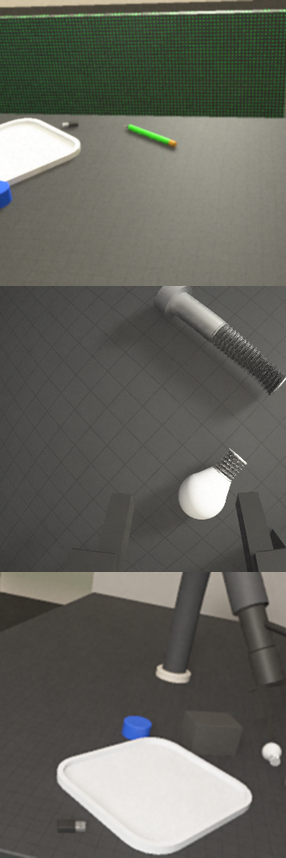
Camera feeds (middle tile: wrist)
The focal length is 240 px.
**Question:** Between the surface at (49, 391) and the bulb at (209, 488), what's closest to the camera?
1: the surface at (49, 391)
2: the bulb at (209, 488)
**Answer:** 2

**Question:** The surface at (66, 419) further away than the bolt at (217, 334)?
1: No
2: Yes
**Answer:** 2

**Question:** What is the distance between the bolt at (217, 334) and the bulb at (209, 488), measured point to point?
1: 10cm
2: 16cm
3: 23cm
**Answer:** 1

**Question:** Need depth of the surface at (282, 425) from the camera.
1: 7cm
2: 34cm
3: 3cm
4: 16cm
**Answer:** 4

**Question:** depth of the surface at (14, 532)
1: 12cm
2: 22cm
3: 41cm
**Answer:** 2

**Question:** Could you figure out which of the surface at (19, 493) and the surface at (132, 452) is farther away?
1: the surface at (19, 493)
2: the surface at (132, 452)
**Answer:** 1

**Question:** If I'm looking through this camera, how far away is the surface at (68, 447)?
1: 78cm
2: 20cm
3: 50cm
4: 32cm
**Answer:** 2

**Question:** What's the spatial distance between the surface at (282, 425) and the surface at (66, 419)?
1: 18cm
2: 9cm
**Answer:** 1

